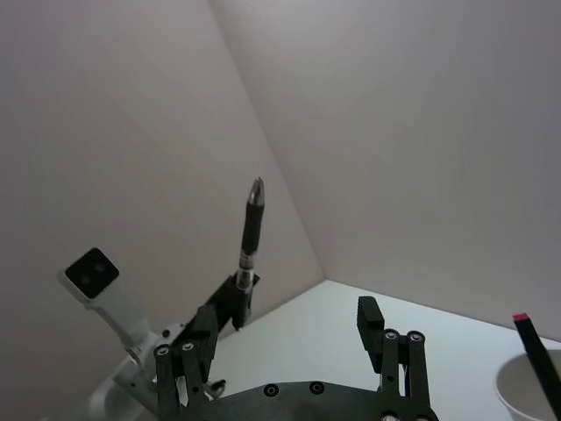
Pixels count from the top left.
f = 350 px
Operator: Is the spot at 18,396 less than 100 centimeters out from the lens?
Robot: Yes
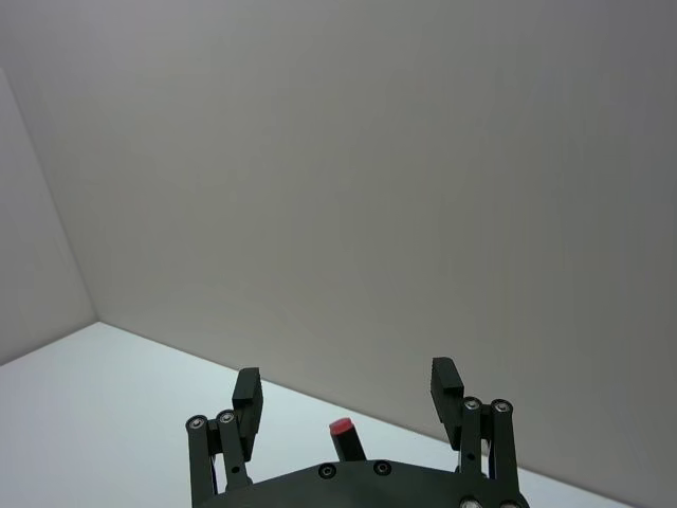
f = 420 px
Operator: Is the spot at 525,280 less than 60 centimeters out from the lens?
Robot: Yes
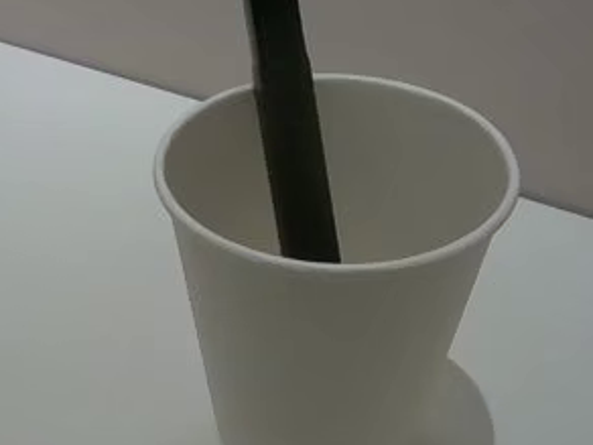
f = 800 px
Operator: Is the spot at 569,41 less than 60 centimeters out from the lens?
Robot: Yes
